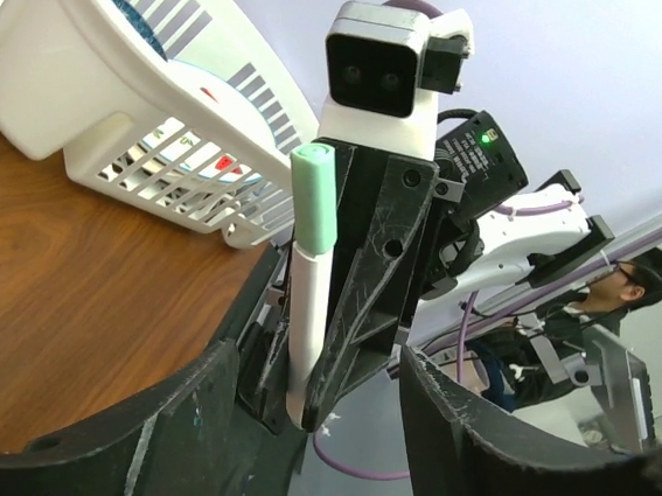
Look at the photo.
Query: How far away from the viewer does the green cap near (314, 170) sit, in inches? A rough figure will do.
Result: about 5 inches
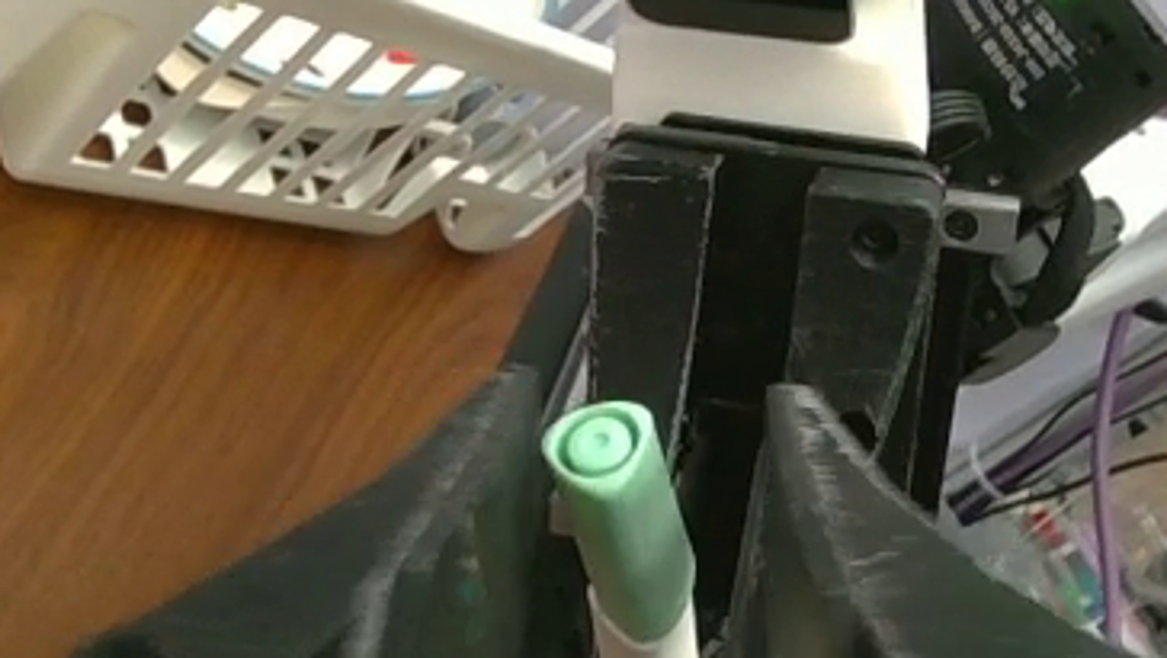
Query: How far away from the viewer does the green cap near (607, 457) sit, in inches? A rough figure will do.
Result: about 5 inches
